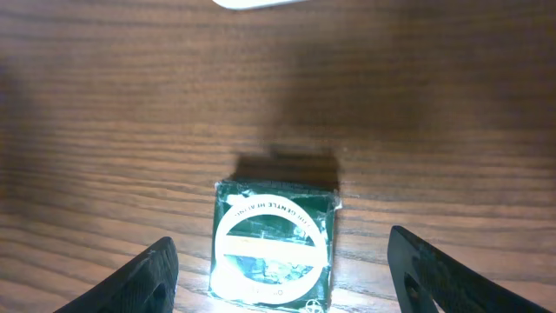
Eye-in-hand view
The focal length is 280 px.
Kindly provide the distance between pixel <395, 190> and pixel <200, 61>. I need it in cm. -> 13.8 cm
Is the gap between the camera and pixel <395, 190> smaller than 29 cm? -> yes
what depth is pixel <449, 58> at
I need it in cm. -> 14.6 cm
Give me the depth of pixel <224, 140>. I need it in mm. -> 172 mm
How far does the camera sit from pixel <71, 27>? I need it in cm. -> 19.5 cm
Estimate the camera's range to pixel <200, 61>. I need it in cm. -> 17.5 cm
